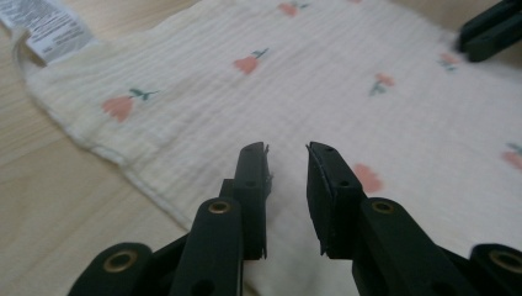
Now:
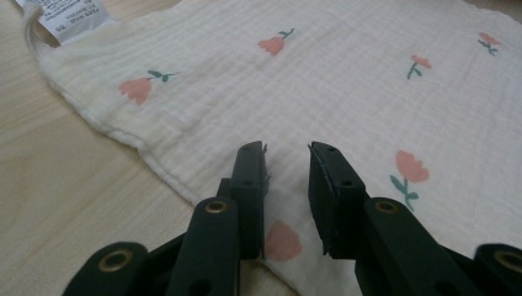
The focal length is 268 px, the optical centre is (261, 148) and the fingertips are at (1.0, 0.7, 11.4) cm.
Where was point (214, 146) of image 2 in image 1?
[189, 160]
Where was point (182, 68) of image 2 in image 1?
[162, 87]
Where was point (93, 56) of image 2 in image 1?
[78, 76]
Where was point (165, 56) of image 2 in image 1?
[146, 75]
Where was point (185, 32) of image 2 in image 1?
[165, 52]
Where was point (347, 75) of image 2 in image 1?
[315, 93]
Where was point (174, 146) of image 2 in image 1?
[151, 161]
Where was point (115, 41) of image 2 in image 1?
[98, 61]
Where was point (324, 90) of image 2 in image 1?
[293, 107]
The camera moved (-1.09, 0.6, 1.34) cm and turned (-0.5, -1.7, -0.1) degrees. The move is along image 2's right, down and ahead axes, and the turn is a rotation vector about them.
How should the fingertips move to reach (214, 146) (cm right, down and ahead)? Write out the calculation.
Match in image 1: (189, 160)
Lens distortion: small
Corrected for the turn = (189, 160) rotated by (0.5, 1.7, 0.1) degrees = (197, 157)
Parallax in x = 197 − 214 = -17 px
Pixels from centre = 197 − 261 = -64 px
Depth = (focal length × move right − pixels from centre × move ahead) ÷ parallax = (268 × (-1.09) − (-64) × 1.34) ÷ (-17) = (-292.12 − (-85.76)) ÷ (-17) = -206.36 ÷ (-17) = 12.1 cm
Right of the camera = (x − centre x) × depth ÷ focal length = (214 − 261) × 12.1 ÷ 268 = -2.1 cm
Down from the camera = (y − centre y) × depth ÷ focal length = (146 − 148) × 12.1 ÷ 268 = -0.1 cm
Offset = (right, down, depth) − fingertips = (-2.1, -0.1, 12.1) − (1.0, 0.7, 11.4) = (-3.1, -0.8, 0.7) cm
Would the fingertips close on that exact spot? maybe
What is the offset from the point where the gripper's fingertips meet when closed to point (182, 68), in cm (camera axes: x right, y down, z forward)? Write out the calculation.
Match in image 1: (162, 87)
Lens distortion: small
Corrected for the turn = (162, 87) rotated by (0.5, 1.7, 0.1) degrees = (171, 85)
Parallax in y = 85 − 68 = 17 px
Pixels from centre = 85 − 148 = -63 px
Depth = (focal length × move down − pixels from centre × move ahead) ÷ parallax = (268 × 0.6 − (-63) × 1.34) ÷ 17 = (160.8 − (-84.42)) ÷ 17 = 245.22 ÷ 17 = 14.4 cm
Right of the camera = (x − centre x) × depth ÷ focal length = (182 − 261) × 14.4 ÷ 268 = -4.2 cm
Down from the camera = (y − centre y) × depth ÷ focal length = (68 − 148) × 14.4 ÷ 268 = -4.3 cm
Offset = (right, down, depth) − fingertips = (-4.2, -4.3, 14.4) − (1.0, 0.7, 11.4) = (-5.2, -5.0, 3.0) cm
Would the fingertips close on that exact spot? no
